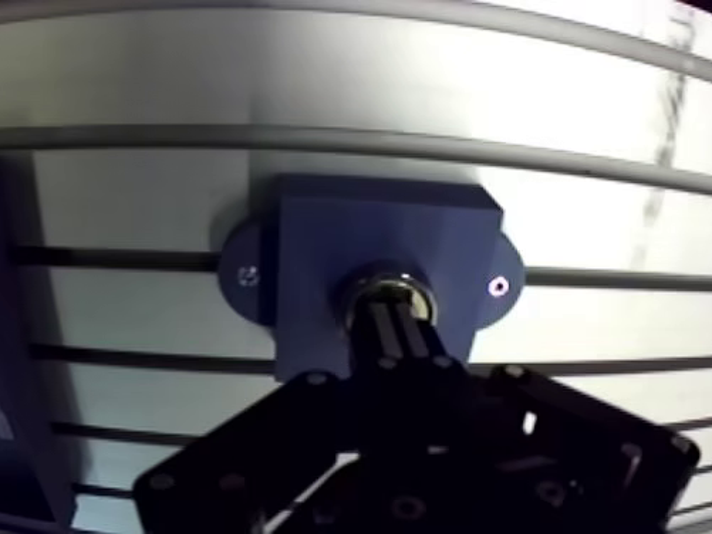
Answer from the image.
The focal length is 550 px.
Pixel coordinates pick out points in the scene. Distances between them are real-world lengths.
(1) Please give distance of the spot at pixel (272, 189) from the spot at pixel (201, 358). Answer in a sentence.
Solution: The spot at pixel (272, 189) and the spot at pixel (201, 358) are 8.7 centimetres apart.
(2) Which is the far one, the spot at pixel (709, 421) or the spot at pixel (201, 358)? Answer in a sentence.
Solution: Checking the spot at pixel (709, 421) against the spot at pixel (201, 358), the farther from the camera turns out to be the spot at pixel (709, 421).
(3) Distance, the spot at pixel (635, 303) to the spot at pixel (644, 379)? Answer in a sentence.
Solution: The direct distance between the spot at pixel (635, 303) and the spot at pixel (644, 379) works out to 5.6 centimetres.
